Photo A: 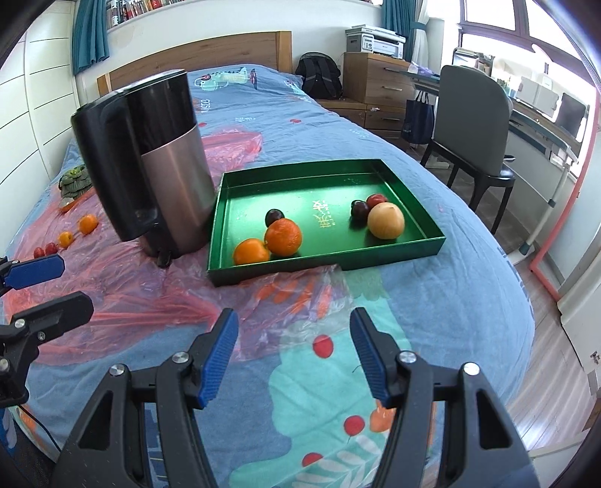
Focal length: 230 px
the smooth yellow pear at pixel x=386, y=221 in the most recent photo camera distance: 11.0 in.
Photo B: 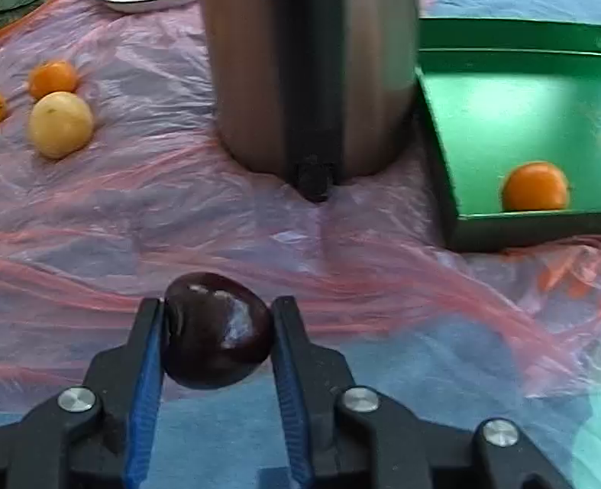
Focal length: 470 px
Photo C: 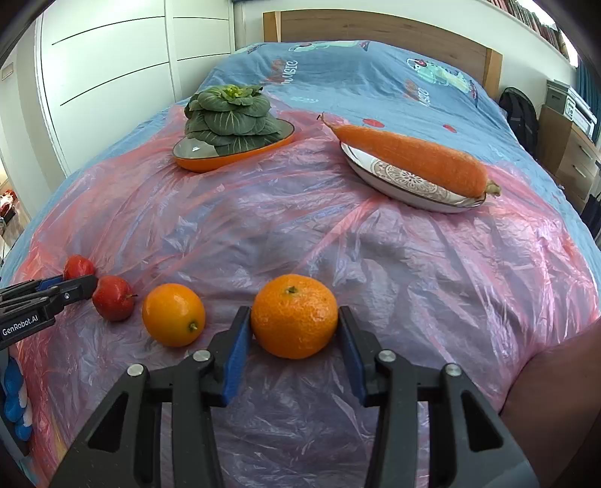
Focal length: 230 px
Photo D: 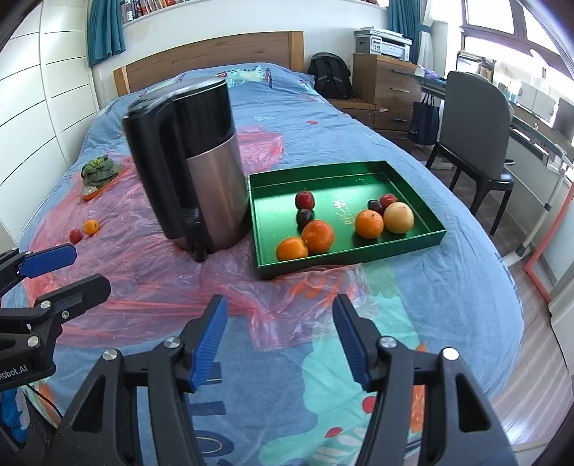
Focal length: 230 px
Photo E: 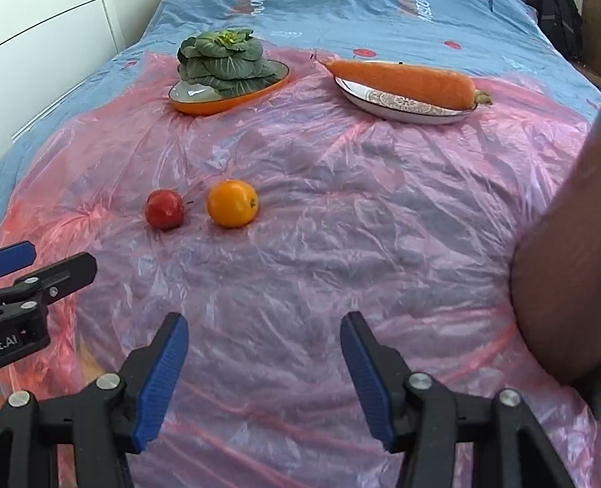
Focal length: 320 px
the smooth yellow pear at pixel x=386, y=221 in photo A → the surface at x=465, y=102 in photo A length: 37.2 in.
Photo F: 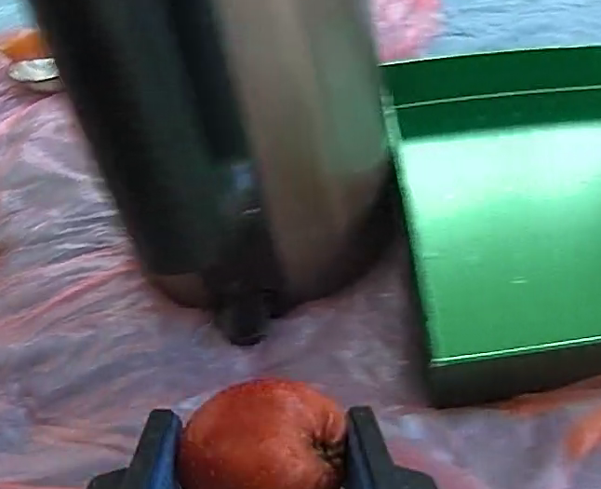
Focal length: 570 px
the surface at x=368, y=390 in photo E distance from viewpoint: 3.4 in.
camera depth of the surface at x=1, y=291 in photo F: 11.6 in.
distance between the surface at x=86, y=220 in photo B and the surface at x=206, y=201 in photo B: 3.1 in.
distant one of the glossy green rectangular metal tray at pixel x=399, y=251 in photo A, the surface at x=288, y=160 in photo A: The surface at x=288, y=160 in photo A.
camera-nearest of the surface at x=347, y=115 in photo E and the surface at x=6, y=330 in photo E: The surface at x=6, y=330 in photo E.
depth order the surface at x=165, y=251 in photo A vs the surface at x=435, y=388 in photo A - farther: The surface at x=165, y=251 in photo A.
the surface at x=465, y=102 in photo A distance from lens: 24.9 in.
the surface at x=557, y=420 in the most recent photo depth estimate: 7.4 in.
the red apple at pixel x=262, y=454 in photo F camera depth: 3.8 in.
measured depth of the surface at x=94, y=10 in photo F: 4.3 in.
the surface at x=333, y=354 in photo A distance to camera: 7.9 in.
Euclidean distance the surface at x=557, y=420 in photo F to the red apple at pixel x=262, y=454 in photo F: 5.4 in.
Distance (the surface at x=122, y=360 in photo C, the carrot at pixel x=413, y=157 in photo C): 12.0 in.
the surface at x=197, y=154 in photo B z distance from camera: 12.3 in.
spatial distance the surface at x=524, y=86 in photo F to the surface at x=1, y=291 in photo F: 13.6 in.
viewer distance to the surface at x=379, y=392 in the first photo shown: 2.6 in.
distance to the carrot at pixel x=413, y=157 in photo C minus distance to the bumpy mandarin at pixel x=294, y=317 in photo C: 4.2 in.
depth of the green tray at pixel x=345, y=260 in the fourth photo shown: 11.3 in.
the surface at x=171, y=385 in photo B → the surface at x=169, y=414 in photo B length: 0.6 in.
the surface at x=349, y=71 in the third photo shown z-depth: 25.1 in.
